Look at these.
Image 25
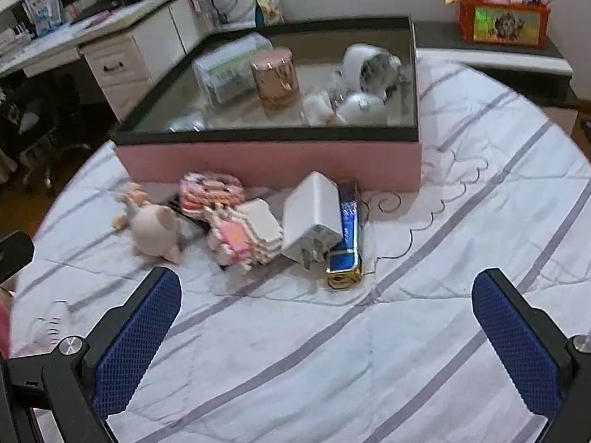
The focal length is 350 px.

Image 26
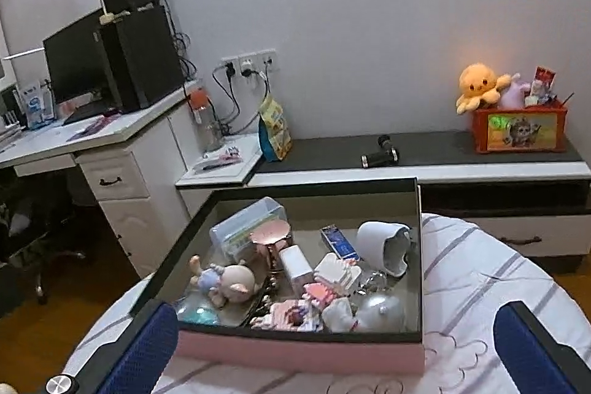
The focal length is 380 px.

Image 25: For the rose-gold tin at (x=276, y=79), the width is 4.4 centimetres.
